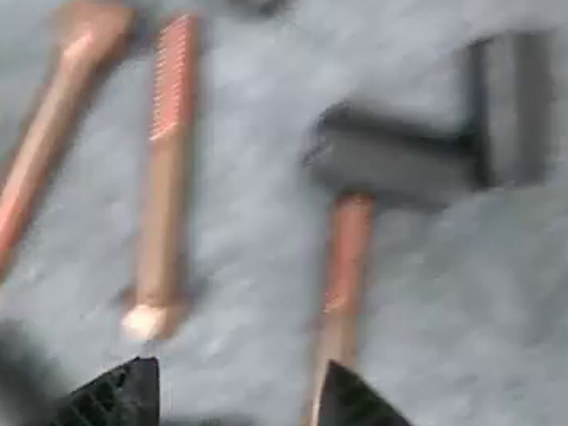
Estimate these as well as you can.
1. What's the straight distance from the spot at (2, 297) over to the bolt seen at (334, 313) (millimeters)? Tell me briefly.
Somewhere around 86 mm.
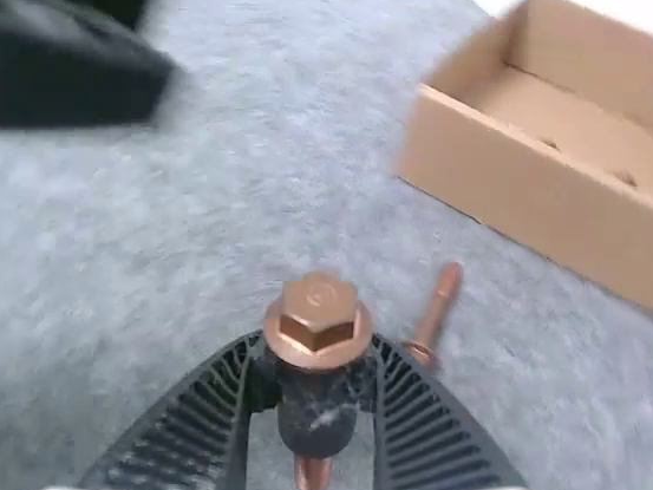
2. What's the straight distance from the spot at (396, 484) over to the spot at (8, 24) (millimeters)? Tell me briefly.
Somewhere around 98 mm.
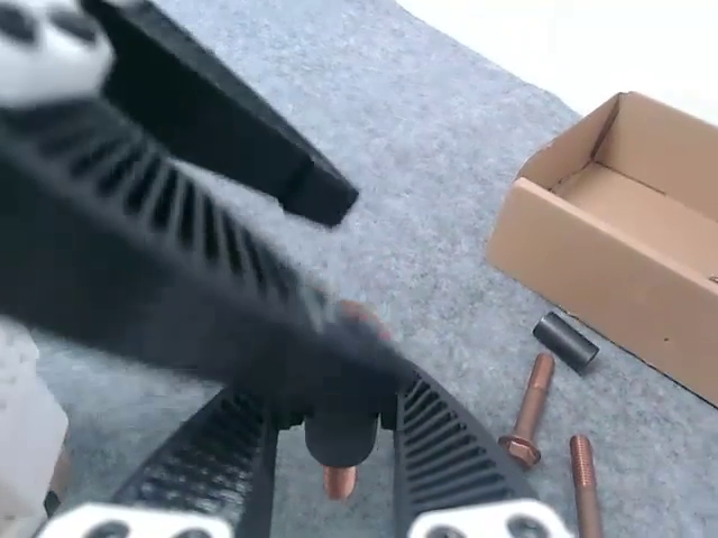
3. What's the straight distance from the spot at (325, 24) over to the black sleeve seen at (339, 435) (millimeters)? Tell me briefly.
Somewhere around 563 mm.
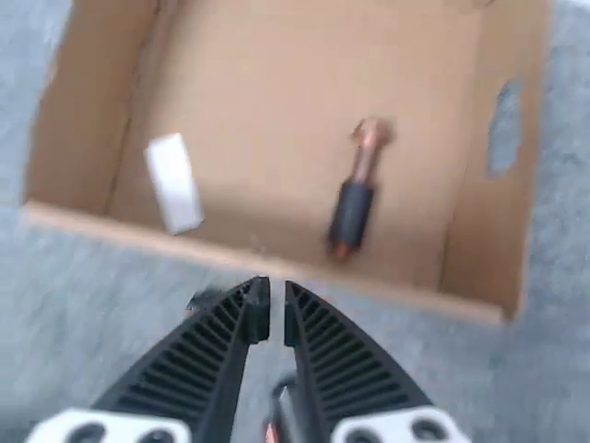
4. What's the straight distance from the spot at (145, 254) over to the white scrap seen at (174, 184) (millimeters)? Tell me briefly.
Somewhere around 40 mm.
